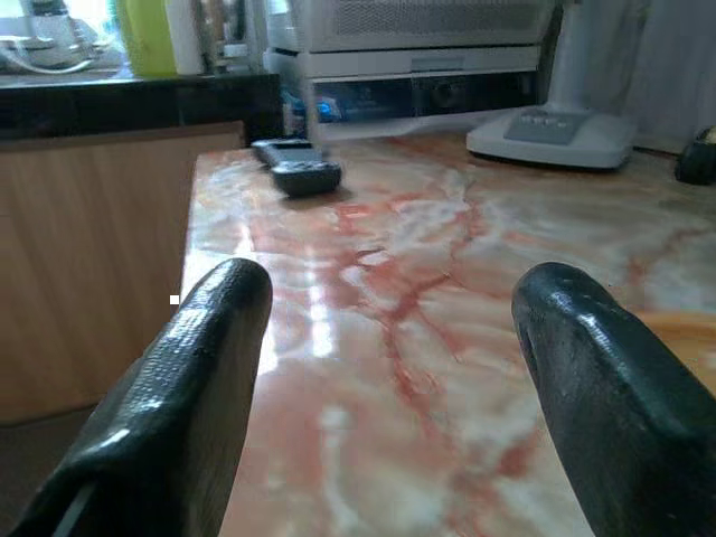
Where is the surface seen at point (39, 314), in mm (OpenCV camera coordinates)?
(-748, 111, 1037)

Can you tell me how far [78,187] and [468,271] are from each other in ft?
2.95

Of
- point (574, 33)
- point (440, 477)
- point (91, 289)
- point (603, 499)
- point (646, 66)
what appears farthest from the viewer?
point (91, 289)

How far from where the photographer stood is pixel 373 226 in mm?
466

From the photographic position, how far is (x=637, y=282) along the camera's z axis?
35.5cm

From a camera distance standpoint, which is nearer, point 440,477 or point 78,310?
point 440,477

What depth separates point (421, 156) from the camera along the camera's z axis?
723mm

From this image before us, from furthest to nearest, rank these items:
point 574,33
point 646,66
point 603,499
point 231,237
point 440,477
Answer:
1. point 646,66
2. point 574,33
3. point 231,237
4. point 440,477
5. point 603,499

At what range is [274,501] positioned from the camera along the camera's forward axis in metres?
0.20

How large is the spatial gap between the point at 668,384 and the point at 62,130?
106.2 centimetres

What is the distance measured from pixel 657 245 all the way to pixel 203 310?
17.76 inches

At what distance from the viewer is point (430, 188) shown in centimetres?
56.9

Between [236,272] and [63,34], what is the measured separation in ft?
4.61

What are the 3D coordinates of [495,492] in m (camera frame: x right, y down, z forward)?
(0.058, 0.099, 0.198)

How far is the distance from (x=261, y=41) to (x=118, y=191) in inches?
17.77

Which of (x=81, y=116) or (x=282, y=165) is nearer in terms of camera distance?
(x=282, y=165)

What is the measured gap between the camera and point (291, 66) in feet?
3.25

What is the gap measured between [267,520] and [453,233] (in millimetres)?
321

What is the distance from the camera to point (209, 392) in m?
0.06

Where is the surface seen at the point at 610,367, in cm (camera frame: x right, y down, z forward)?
(3.7, 1.5, 6.7)

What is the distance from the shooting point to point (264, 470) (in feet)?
0.69

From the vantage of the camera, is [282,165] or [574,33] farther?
[574,33]

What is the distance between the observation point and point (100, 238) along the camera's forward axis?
1.00m
